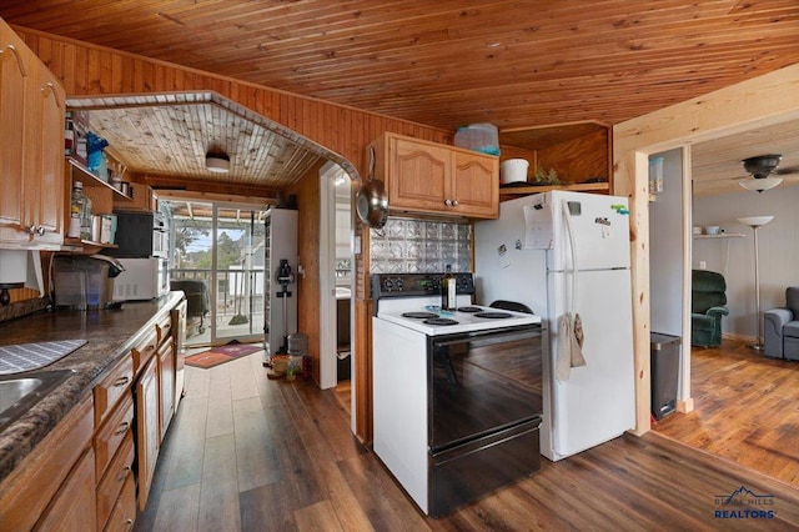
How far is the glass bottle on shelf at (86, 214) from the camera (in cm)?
205.7
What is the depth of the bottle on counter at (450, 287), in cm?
230.5
